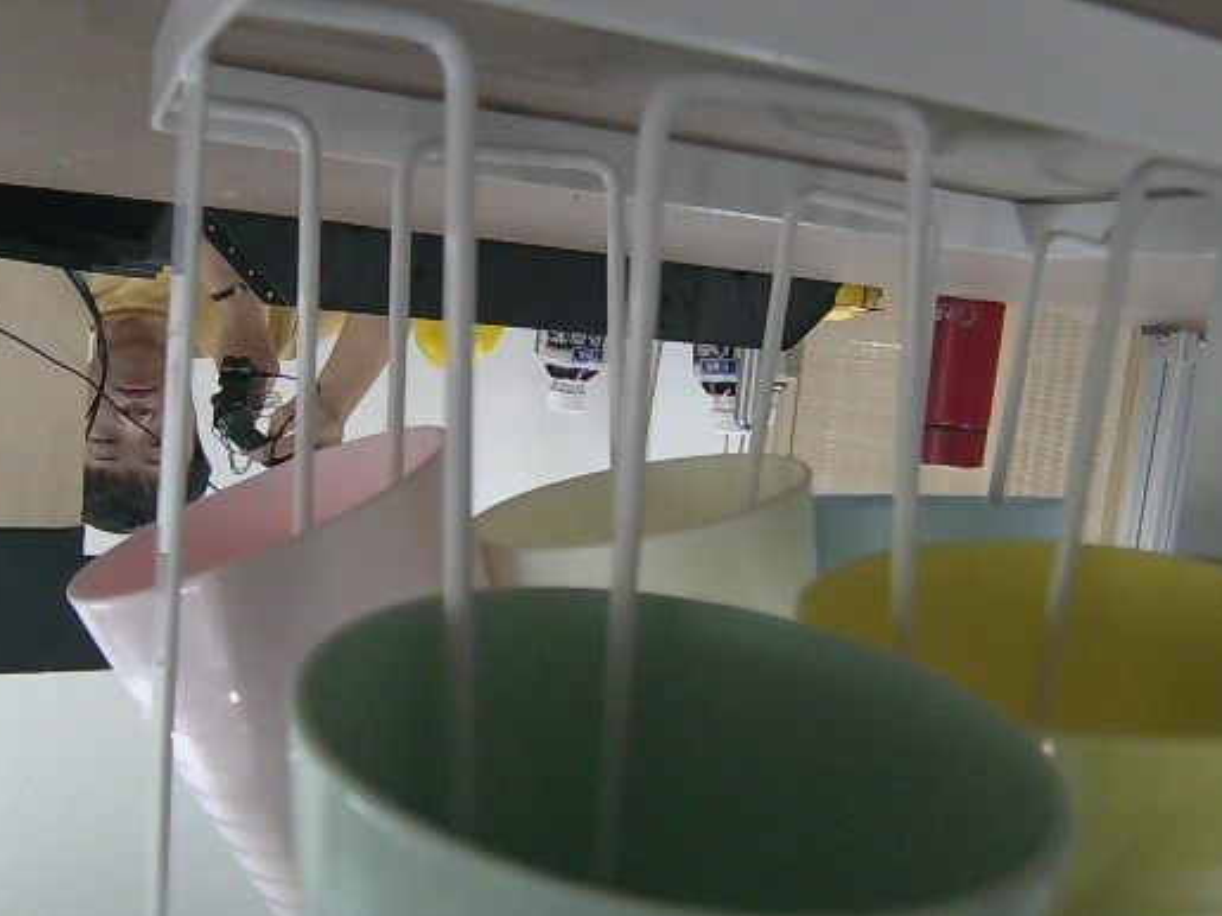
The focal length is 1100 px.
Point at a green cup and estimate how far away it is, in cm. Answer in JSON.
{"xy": [675, 817], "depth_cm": 14.5}
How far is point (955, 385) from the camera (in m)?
0.795
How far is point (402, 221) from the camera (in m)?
0.204
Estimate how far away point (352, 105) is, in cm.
21.9
